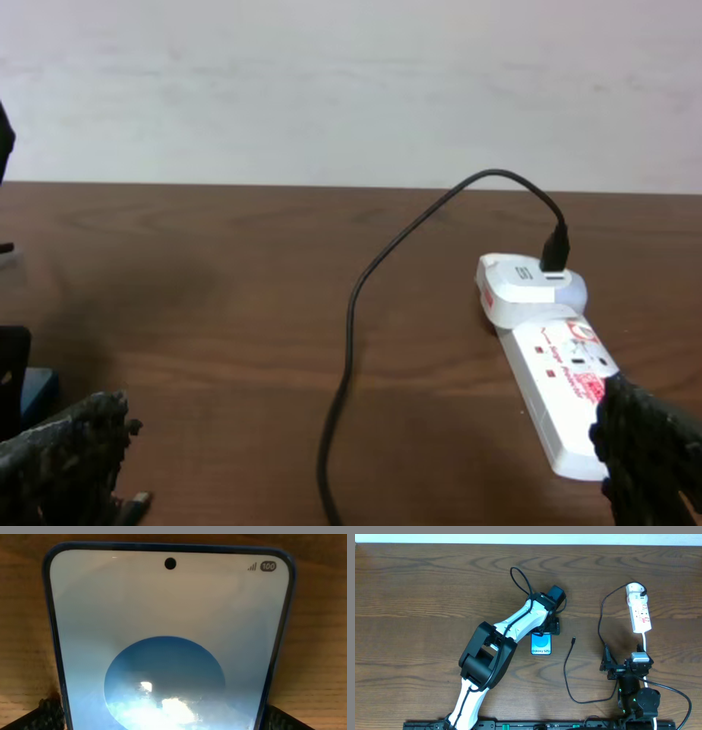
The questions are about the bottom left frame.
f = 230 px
(1) Depth to the phone at [171, 638], please. (in centimeters) Format: JSON
Solution: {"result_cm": 7.4}
(2) what is distance of the spot at [323, 604] to the camera
(in centimeters) Format: JSON
Solution: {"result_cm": 8.4}
(3) Is it the spot at [335, 688] or the spot at [55, 538] that's closer to the camera? Format: JSON
Solution: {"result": "spot at [55, 538]"}
(4) At what distance from the camera does the spot at [340, 587] appear, in centimeters? Format: JSON
Solution: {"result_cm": 8.2}
(5) How far are the phone at [171, 638] and the spot at [323, 604] from each other, in centimeters? Format: JSON
Solution: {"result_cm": 5.5}
